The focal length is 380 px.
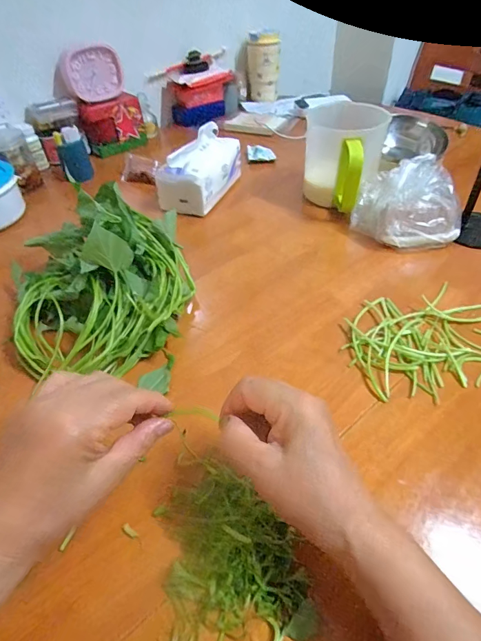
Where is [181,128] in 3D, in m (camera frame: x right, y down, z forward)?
(-0.158, -0.516, 1.029)

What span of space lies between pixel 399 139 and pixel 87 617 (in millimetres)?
821

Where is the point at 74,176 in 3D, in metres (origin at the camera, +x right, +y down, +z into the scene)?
(-0.345, -0.299, 0.795)

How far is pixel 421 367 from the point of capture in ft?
1.34

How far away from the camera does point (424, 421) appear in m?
0.36

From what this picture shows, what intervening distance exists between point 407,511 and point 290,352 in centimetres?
19.2

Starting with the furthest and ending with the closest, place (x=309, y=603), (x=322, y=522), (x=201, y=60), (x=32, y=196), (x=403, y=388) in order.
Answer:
(x=201, y=60)
(x=32, y=196)
(x=403, y=388)
(x=309, y=603)
(x=322, y=522)

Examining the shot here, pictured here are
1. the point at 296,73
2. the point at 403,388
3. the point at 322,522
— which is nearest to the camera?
the point at 322,522

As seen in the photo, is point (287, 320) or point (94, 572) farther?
point (287, 320)

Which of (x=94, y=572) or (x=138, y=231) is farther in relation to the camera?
(x=138, y=231)

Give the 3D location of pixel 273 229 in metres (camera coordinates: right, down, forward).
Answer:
(0.054, -0.151, 0.634)

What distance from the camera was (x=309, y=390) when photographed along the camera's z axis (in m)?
0.40

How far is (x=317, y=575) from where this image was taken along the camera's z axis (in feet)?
0.91

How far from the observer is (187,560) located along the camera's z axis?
288 mm

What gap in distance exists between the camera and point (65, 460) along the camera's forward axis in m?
0.22

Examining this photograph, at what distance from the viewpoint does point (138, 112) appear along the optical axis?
89.1 centimetres

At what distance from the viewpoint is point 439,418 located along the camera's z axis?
14.39 inches

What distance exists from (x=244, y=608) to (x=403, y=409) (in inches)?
8.73

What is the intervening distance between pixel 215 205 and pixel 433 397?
488 mm

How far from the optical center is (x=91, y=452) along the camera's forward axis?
234 mm

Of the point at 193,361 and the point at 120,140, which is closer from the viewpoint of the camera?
the point at 193,361

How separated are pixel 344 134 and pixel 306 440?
508 mm

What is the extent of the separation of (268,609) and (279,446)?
0.12m
